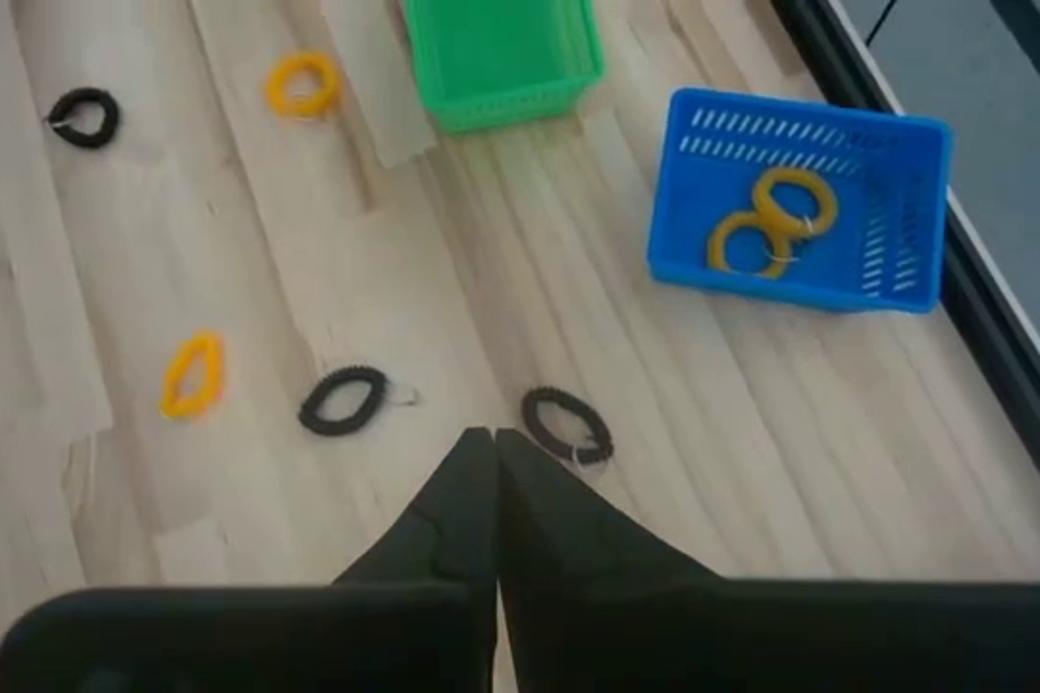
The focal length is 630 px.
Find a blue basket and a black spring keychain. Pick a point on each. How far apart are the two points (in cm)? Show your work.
Blue basket: pixel (865, 268), depth ≈ 38.3 cm
Black spring keychain: pixel (586, 455), depth ≈ 38.5 cm
Offset in the image plane ≈ 20.8 cm
Depth offset = 38.5 - 38.3 = 0.2 cm
Total distance = sqrt(offset in the image plane^2 + depth offset^2) = sqrt(20.8^2 + 0.2^2) = 20.8 cm
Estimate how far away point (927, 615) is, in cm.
3.5
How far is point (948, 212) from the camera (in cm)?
37.5
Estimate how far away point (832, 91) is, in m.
0.409
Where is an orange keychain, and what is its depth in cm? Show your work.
Pixel: (180, 407)
Edge pixels: (191, 339), (191, 414)
Apparent size = 414 - 339 = 75 px
Actual size ≈ 5.1 cm
Depth = focal length * actual size / apparent size = 630 * 5.1 / 75 = 42.8 cm
